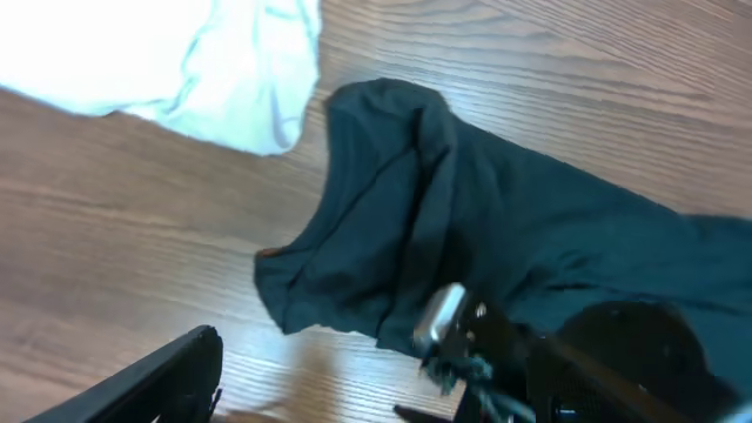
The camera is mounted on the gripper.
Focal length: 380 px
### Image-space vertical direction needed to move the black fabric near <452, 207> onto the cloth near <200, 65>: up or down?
Up.

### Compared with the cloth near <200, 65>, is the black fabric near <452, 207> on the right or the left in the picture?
Right.

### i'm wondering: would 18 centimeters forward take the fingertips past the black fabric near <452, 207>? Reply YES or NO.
NO.

